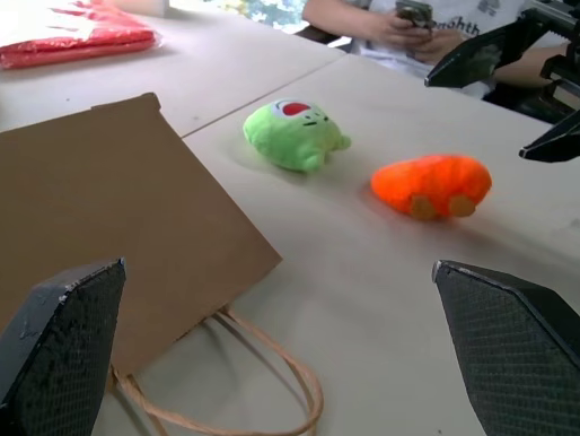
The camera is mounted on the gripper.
Prompt: If I tell someone standing where the camera is to look left of the green plush toy @ x=291, y=132 to find the orange toy @ x=431, y=186, is that correct advice?
A. no
B. yes
Response: A

Prompt: If we want the green plush toy @ x=291, y=132 and the orange toy @ x=431, y=186 less likely to touch, which way should the green plush toy @ x=291, y=132 be nudged sideways in the picture, right or left?
A. right
B. left
Response: B

